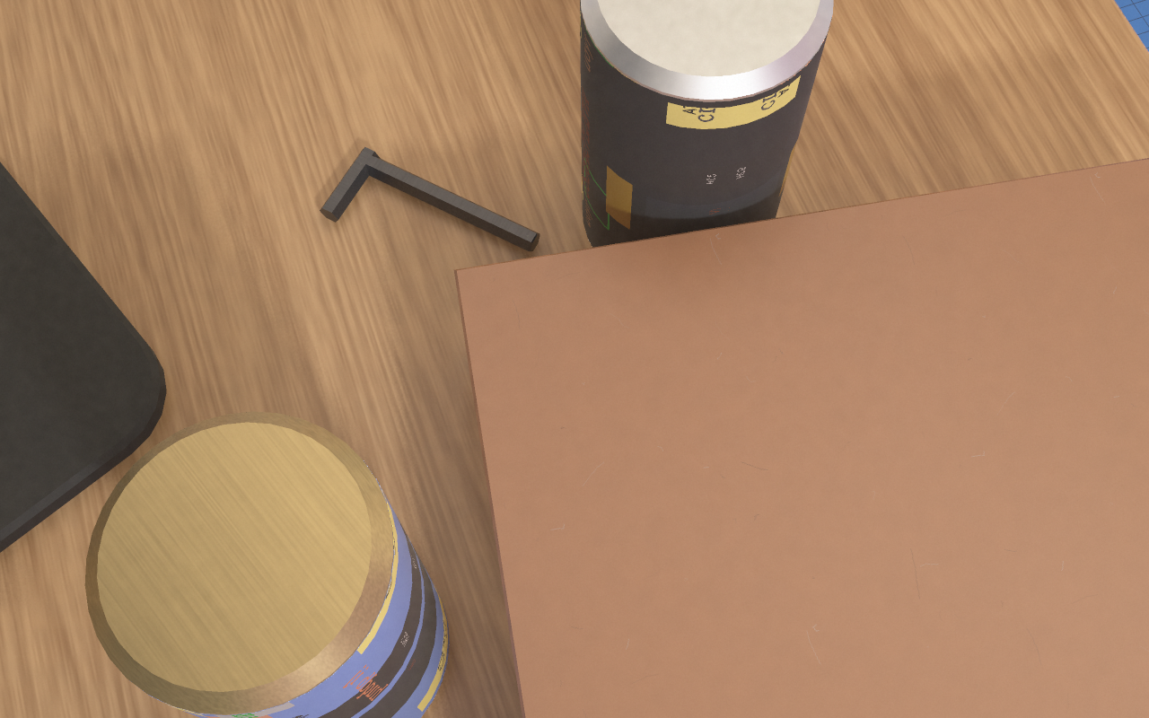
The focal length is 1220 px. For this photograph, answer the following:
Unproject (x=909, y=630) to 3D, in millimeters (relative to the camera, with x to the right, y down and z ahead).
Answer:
(85, 68, 309)

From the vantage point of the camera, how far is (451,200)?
424 mm

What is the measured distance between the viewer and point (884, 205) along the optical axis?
35.6cm

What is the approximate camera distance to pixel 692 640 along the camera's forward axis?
1.012 feet

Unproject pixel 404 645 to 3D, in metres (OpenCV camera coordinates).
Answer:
(-0.041, 0.069, 0.294)

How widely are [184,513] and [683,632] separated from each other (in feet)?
0.413

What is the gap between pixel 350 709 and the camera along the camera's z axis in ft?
0.948

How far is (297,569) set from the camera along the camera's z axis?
25.7 cm

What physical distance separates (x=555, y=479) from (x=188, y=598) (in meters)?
0.104

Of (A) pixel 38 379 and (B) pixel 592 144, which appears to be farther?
(A) pixel 38 379

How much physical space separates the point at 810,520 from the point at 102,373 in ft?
0.757

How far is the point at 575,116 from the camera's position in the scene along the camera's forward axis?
0.444 metres

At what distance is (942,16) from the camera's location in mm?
459

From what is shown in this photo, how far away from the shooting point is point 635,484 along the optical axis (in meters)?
0.324

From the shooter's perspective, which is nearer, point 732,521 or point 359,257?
point 732,521

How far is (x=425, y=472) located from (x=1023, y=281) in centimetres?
19.0

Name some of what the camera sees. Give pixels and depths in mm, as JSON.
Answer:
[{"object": "can", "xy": [264, 578], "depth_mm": 257}]

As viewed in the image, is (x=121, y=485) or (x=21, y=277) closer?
(x=121, y=485)
